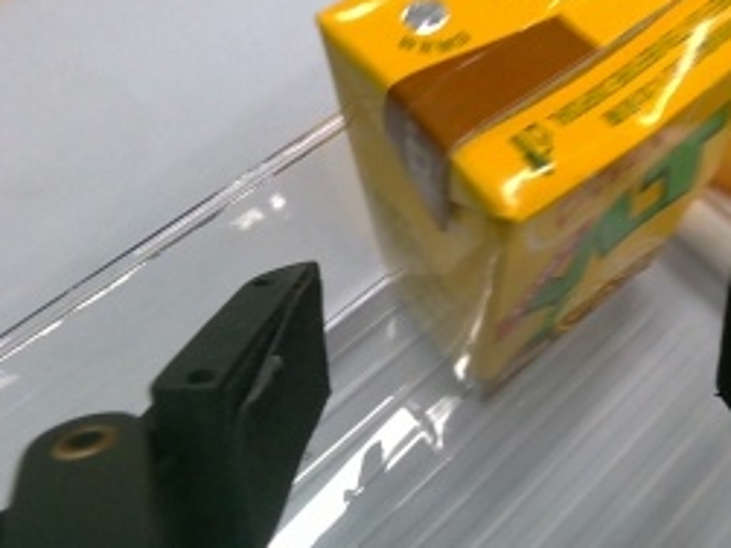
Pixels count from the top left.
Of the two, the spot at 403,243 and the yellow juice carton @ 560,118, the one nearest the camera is the yellow juice carton @ 560,118.
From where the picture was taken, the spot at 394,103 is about 8.0 centimeters away.
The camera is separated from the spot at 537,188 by 7.2 centimeters.
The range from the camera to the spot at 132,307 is 19.7 centimeters.
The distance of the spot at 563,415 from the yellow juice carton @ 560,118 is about 11.4 centimeters.
